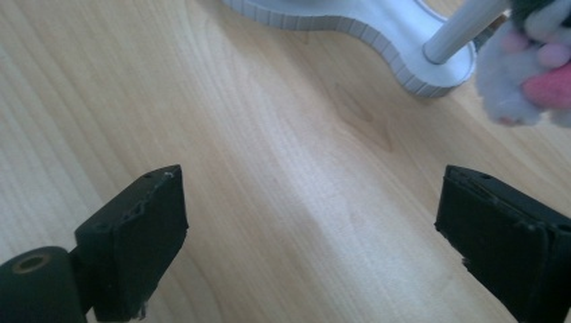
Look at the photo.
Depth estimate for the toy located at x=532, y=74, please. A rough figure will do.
approx. 12 centimeters
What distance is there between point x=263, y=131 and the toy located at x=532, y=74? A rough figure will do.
approx. 14 centimeters
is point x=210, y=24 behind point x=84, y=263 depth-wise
yes
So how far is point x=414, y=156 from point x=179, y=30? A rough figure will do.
approx. 19 centimeters
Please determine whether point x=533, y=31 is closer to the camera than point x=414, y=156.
yes
